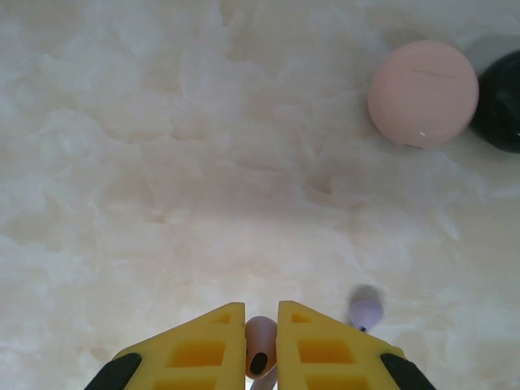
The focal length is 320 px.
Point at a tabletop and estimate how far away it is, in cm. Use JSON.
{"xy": [162, 162], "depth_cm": 16.5}
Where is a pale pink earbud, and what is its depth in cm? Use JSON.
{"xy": [258, 347], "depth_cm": 8.2}
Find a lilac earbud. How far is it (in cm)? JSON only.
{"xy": [365, 310], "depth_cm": 15.4}
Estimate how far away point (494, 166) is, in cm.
16.2
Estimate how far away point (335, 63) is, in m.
0.164
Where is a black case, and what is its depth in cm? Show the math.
Position in the image: (501, 101)
Opposite edges: (495, 62), (495, 146)
Span in the image = 146 - 62 = 84 px
True span: about 3.9 cm
Depth = focal length * true span / span in the image = 320 * 3.9 / 84 = 14.9 cm
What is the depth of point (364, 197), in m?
0.163
